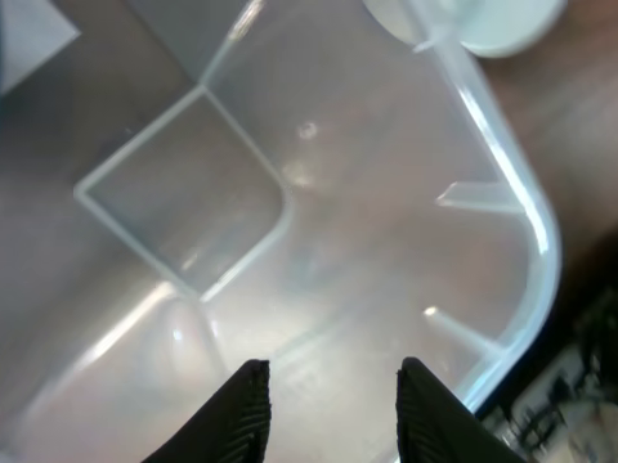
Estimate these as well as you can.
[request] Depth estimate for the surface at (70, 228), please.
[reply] 176 millimeters.
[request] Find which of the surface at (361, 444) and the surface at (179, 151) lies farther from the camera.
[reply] The surface at (361, 444).
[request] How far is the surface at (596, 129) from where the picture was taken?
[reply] 296 millimeters.
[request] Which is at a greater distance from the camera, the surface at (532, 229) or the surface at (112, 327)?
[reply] The surface at (532, 229).
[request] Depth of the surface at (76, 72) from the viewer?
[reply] 167 millimeters.
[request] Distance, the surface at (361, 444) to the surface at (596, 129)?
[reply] 277 millimeters.
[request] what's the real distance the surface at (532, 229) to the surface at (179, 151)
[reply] 240 millimeters.
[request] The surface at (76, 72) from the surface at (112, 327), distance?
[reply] 109 millimeters.
